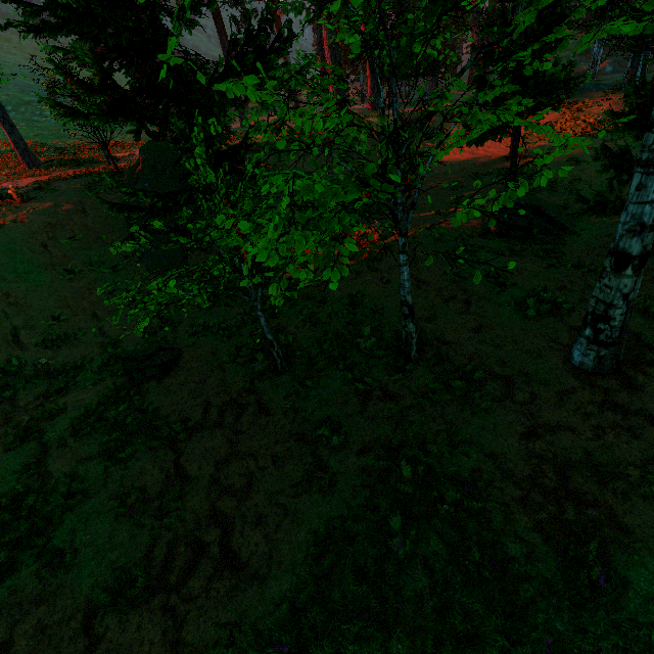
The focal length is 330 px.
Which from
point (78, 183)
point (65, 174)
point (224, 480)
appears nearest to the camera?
point (224, 480)

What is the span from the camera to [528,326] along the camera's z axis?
26.3ft

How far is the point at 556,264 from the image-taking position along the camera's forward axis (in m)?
10.5

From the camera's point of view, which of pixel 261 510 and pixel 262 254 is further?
pixel 261 510

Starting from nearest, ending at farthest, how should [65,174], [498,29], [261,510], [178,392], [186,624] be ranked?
[186,624], [261,510], [178,392], [498,29], [65,174]

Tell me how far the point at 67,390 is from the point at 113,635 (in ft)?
25.4

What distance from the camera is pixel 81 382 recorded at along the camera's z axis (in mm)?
10391

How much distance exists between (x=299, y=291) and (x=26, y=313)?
969 centimetres

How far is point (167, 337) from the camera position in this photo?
446 inches

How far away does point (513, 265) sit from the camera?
4.58 meters

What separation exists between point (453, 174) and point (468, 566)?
20.9m

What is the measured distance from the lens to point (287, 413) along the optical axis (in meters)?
7.57

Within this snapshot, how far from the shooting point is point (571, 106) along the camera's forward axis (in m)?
23.3

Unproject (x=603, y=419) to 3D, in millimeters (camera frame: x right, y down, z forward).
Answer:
(4927, 1648, 5828)

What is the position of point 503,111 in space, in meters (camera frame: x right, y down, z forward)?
(1.68, -2.04, 3.11)

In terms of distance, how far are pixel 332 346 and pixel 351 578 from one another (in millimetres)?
5143

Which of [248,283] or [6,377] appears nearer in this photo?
[248,283]

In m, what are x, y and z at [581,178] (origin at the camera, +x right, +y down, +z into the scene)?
(11.90, -6.94, 15.26)

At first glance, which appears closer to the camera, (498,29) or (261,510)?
(261,510)

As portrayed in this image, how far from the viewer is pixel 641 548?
4.28m

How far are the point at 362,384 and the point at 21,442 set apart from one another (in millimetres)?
7895

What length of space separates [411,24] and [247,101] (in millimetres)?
6130

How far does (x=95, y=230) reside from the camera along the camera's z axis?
14.2 metres
